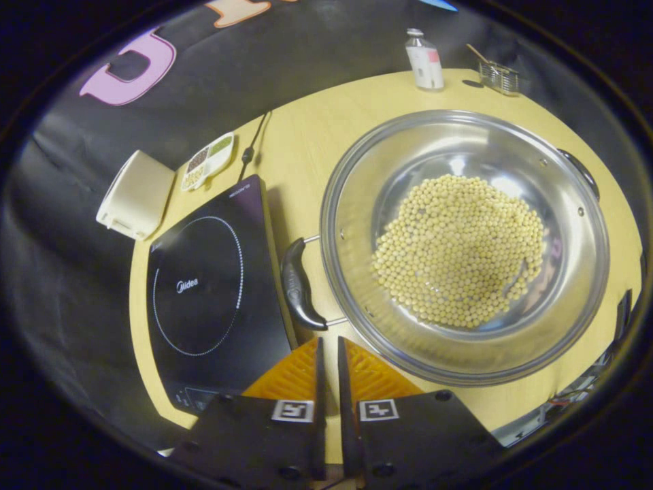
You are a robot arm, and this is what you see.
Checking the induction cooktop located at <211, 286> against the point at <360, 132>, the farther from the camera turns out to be the point at <360, 132>.
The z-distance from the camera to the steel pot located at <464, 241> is 19.3 centimeters.
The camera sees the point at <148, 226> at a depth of 39.5 centimeters.
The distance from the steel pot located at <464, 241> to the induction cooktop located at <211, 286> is 28.5 centimeters.
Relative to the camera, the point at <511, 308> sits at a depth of 15.0 centimeters.
